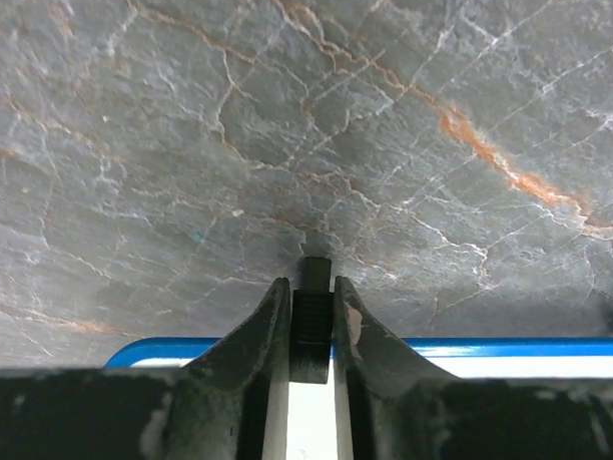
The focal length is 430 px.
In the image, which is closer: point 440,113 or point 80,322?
point 440,113

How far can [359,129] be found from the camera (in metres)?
0.105

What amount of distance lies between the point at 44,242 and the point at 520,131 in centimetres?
14.4

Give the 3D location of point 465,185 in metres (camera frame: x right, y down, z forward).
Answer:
(0.044, -0.012, 0.120)

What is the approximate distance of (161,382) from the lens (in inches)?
1.58

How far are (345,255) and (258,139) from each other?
0.182 feet

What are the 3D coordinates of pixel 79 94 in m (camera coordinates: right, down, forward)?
(-0.050, -0.030, 0.097)

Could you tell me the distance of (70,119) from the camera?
10.2 centimetres

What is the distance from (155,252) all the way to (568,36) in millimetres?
127

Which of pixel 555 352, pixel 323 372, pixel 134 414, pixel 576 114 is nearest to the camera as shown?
pixel 134 414

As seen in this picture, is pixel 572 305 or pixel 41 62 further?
pixel 572 305

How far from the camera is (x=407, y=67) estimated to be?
9.1cm

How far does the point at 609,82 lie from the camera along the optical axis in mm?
93

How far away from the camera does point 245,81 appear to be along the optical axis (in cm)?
9.4

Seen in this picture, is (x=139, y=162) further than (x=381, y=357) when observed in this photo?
Yes

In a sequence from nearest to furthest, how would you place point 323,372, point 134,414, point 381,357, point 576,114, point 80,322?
point 134,414
point 381,357
point 576,114
point 323,372
point 80,322

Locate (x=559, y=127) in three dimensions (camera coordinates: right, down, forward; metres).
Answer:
(0.062, -0.025, 0.104)

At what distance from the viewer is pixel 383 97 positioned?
0.319ft

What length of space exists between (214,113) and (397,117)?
0.043 meters

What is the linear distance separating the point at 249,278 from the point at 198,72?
8.3cm

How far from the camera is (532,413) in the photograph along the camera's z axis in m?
0.033

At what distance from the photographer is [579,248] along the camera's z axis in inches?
5.65
